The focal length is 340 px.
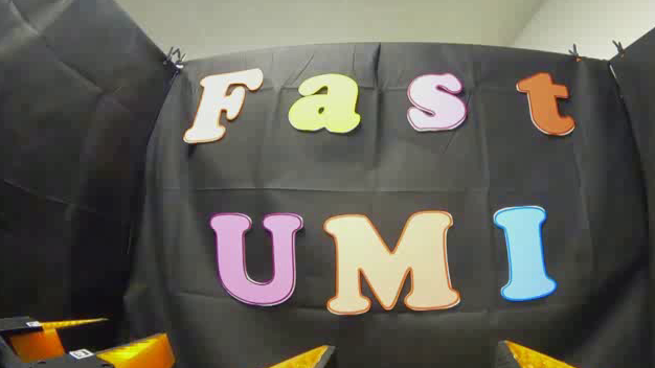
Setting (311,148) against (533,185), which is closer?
(533,185)

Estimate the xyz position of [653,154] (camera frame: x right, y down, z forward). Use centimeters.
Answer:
(100.9, -15.1, 73.0)

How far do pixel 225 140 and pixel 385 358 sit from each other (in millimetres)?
887

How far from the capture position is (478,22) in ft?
7.538

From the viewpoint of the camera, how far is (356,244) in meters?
0.898

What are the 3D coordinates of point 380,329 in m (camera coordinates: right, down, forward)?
(0.125, 0.428, 0.818)

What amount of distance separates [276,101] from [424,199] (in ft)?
1.975

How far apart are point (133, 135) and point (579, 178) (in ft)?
4.787

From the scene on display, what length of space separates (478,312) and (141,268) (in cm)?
104.4

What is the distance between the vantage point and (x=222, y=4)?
2147 millimetres

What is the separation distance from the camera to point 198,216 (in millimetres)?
1026

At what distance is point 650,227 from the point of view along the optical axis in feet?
2.337

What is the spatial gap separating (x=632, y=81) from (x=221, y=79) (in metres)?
1.498

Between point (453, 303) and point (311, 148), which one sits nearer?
point (453, 303)

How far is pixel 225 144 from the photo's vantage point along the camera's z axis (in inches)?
43.14

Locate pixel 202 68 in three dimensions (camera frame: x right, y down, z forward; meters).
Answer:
(-0.512, -0.517, 1.235)

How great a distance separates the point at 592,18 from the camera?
129.3 centimetres

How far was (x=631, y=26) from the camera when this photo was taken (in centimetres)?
97.5

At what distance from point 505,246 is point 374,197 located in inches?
15.37

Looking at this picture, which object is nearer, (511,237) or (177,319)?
(511,237)

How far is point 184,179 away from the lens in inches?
42.50
